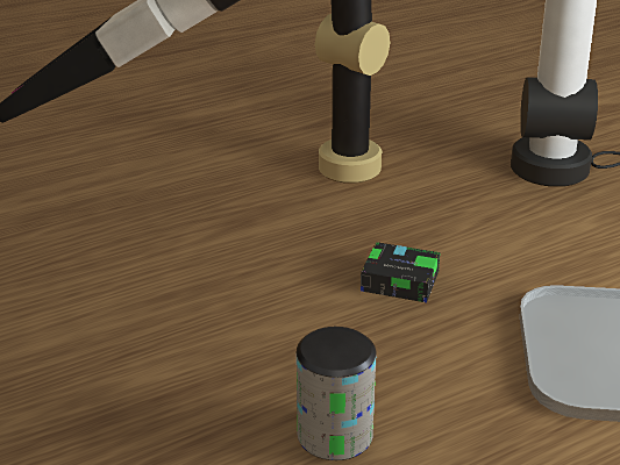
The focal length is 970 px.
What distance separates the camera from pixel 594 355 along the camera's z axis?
105.8 centimetres

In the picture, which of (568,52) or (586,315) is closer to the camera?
(586,315)

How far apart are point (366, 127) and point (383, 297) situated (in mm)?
326

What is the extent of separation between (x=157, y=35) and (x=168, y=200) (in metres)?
0.523

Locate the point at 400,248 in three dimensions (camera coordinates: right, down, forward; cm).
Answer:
(11.2, 1.9, 119.8)

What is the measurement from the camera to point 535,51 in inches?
73.31

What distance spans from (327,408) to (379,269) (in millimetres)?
303

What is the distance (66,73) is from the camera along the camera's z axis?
2.896 feet

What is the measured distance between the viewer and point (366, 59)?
51.76 inches

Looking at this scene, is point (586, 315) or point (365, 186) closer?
point (586, 315)

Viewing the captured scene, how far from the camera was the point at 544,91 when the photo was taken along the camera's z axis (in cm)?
135.4

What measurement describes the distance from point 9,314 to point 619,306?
71.3cm

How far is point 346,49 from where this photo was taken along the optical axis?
1308 mm

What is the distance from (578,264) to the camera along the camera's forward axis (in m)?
1.219

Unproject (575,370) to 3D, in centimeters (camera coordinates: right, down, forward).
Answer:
(28.2, 14.7, 103.6)

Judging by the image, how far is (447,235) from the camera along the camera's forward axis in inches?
50.41

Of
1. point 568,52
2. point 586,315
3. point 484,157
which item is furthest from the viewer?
point 484,157
